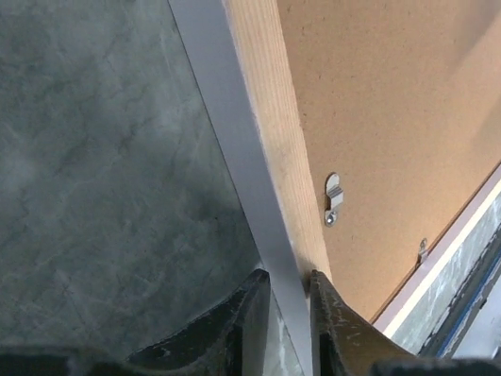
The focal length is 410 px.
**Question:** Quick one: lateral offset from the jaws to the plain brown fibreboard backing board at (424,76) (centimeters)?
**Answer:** right 5.7

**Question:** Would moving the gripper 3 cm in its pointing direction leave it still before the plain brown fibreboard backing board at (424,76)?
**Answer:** yes

